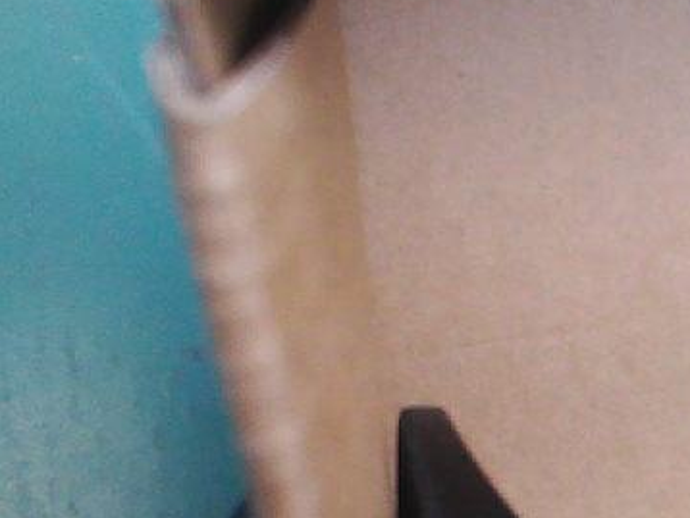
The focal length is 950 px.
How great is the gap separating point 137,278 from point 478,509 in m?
0.15

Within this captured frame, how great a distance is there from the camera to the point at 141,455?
0.736ft

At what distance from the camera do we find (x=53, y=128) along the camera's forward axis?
0.23 m

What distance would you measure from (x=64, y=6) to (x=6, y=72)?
0.02 m

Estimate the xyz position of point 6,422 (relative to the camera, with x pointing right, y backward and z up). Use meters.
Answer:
(-0.079, -0.227, -0.038)

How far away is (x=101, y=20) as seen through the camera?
0.743 ft

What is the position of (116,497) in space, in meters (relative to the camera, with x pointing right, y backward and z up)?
(-0.053, -0.225, -0.055)

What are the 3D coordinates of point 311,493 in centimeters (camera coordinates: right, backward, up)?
(-0.3, -9.5, -2.3)

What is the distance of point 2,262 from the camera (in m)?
0.23

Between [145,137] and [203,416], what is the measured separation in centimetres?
6.7

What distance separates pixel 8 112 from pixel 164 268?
0.05 metres

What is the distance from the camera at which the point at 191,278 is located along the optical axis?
0.22 metres

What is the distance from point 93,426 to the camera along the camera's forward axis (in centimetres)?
22.5

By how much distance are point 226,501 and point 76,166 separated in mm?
86

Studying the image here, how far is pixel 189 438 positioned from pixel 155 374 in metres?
0.02

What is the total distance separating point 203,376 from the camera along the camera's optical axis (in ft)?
0.73

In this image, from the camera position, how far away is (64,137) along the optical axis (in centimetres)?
22.7

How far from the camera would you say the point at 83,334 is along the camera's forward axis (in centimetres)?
22.6
